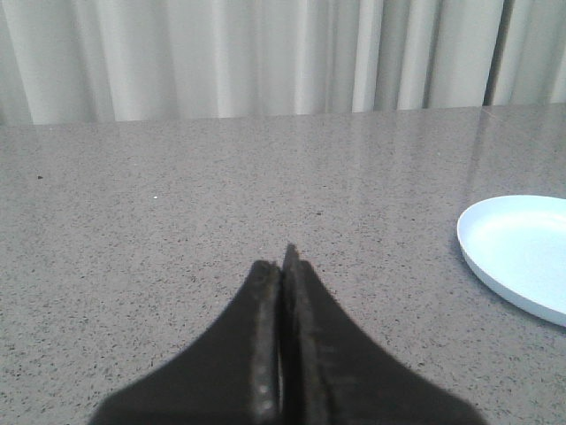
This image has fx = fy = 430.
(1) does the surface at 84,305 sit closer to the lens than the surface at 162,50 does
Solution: Yes
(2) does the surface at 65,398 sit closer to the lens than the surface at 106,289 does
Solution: Yes
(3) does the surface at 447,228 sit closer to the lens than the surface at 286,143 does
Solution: Yes
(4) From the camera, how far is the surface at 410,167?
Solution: 56.5 cm
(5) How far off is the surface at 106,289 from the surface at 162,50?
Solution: 47.3 cm
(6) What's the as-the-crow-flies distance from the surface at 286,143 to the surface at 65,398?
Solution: 44.5 cm
